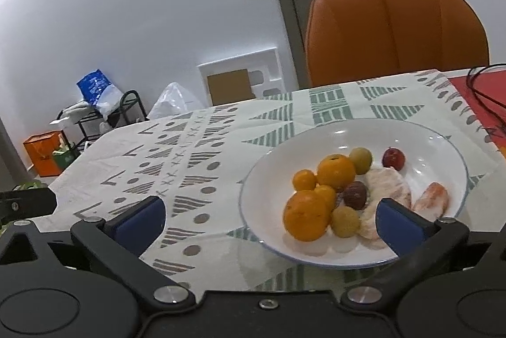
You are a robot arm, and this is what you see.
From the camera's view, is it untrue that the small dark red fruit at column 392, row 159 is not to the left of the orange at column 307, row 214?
no

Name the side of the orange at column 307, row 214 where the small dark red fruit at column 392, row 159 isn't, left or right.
left

